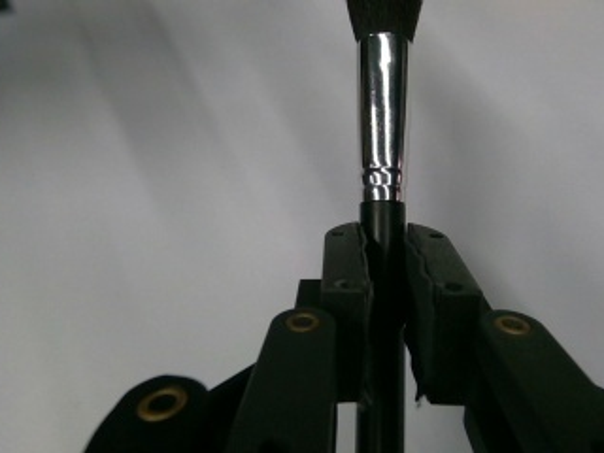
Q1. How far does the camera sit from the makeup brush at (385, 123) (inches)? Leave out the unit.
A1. 3.5

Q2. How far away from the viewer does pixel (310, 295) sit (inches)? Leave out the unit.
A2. 3.2

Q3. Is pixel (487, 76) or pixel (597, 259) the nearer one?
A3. pixel (597, 259)

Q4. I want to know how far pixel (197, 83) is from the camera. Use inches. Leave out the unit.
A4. 7.7

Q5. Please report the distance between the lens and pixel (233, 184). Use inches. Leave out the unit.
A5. 6.9

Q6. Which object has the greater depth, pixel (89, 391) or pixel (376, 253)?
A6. pixel (89, 391)

